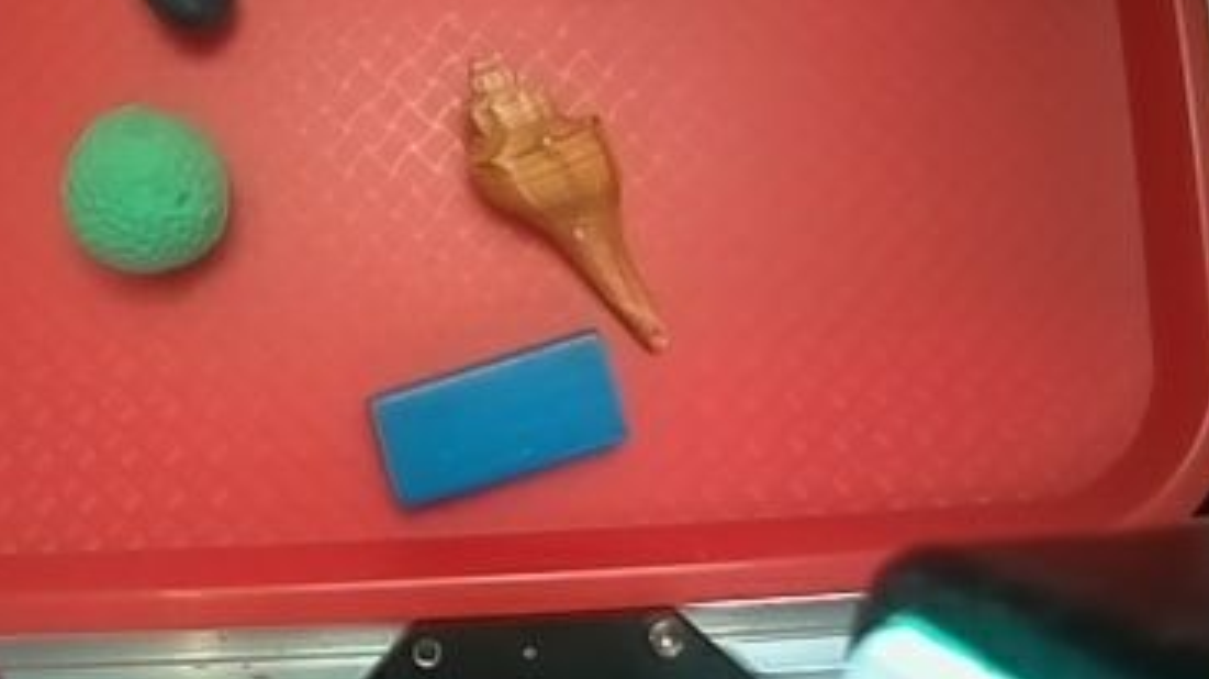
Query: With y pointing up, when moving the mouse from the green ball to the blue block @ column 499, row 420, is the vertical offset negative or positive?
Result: negative
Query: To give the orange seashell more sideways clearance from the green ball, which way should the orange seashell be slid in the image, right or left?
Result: right
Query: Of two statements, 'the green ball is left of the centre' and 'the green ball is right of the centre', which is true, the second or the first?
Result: the first
